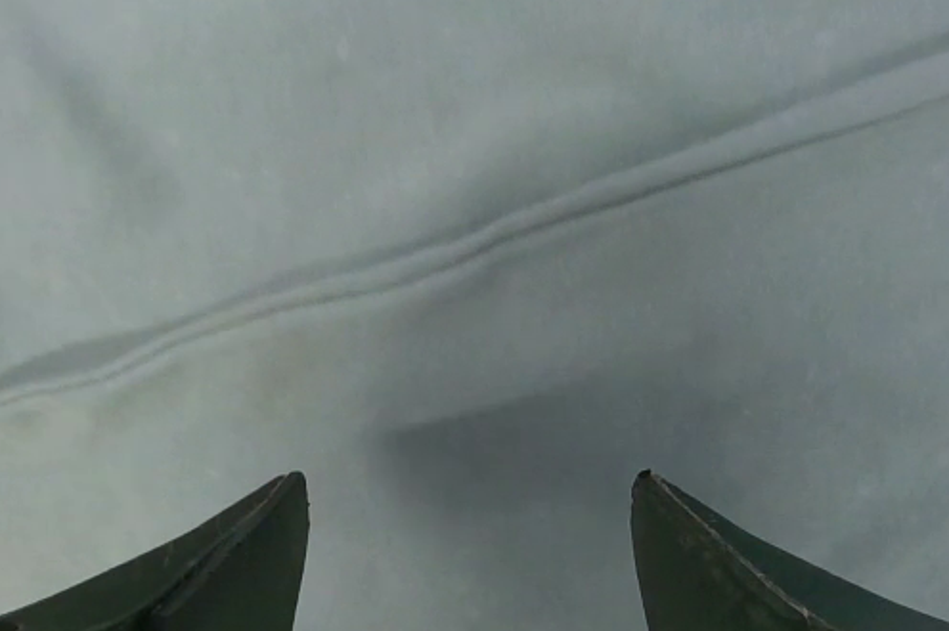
Query: Can you tell me the distance from the gripper's fingers to the cloth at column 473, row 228? In inches, please. Leave out the unit.
Result: 2.2
